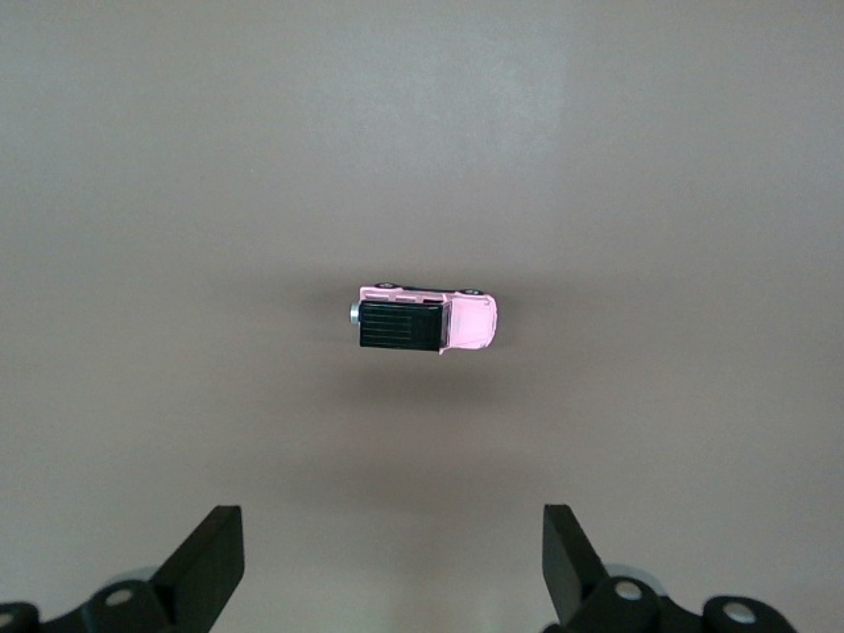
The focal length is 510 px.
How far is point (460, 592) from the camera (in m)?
0.568
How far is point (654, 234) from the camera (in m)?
0.464
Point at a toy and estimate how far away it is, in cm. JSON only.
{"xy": [397, 317], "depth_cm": 41.2}
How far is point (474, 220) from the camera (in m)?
0.464
